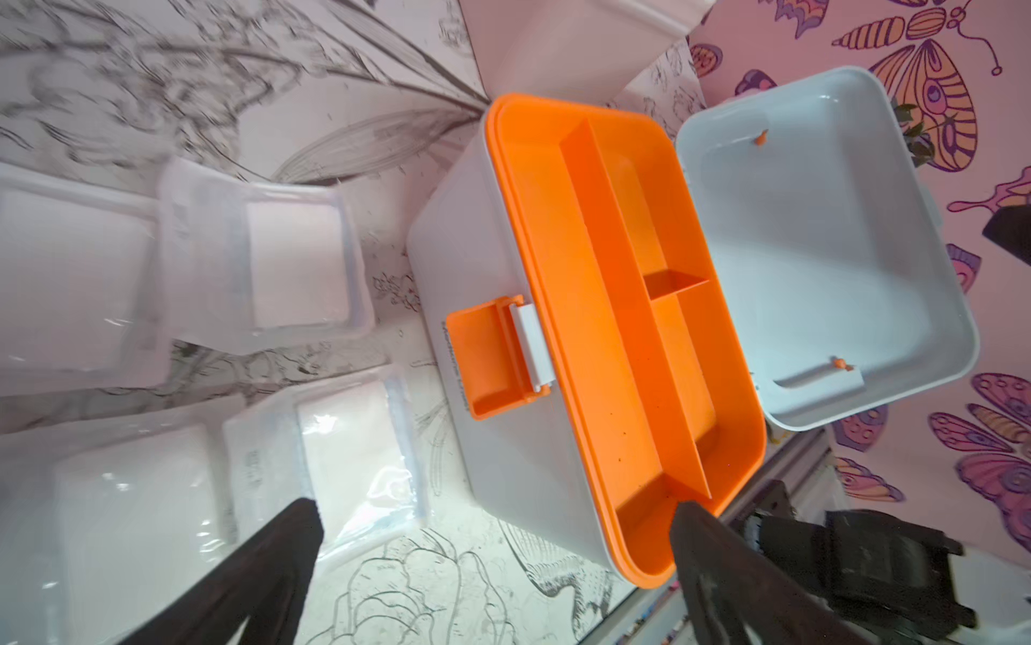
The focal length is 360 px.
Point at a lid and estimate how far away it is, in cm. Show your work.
Pixel: (854, 321)
Edge pixels: (775, 88), (881, 404)
Size in pixels = √((881 − 775)² + (404 − 88)²) = 333 px
Physical size ≈ 22.0 cm
Distance from the camera = focal length × physical size ÷ size in pixels = 360 × 22.0 ÷ 333 = 23.8 cm
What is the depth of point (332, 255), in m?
0.241
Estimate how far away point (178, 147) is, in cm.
20.9
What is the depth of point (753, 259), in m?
0.275
